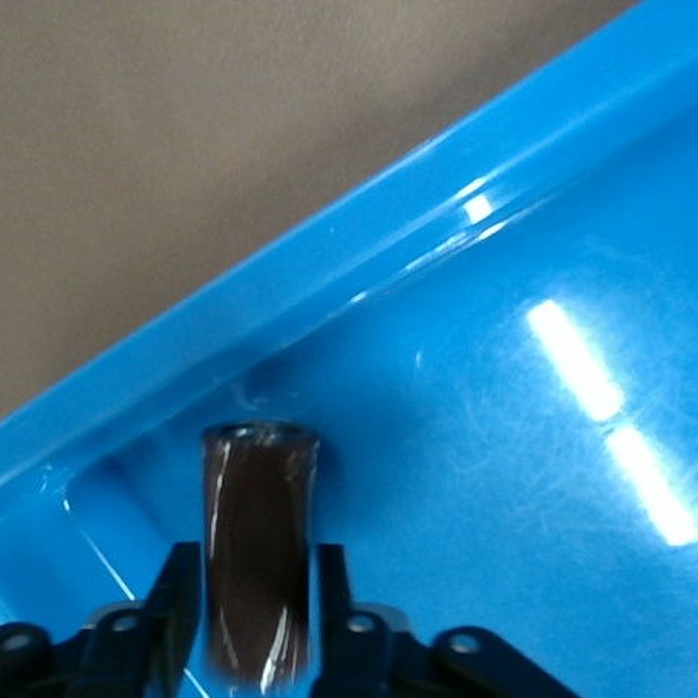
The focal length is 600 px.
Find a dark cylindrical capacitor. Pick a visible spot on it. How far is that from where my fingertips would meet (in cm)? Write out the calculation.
Where the fingertips would meet: at (256, 598), depth ≈ 16.4 cm
Dark cylindrical capacitor: at (256, 559), depth ≈ 14.4 cm
Ahead = object depth - fingertip depth = 14.4 - 16.4 = -2.0 cm
Right of the fingertips ≈ 0.1 cm
Down from the fingertips ≈ -1.7 cm
Straight-line distance = √(ahead² + right² + down²) = √((-2.0)² + 0.1² + (-1.7)²) = 2.6 cm
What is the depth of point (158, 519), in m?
0.172
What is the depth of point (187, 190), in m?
0.152
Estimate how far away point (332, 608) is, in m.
0.126
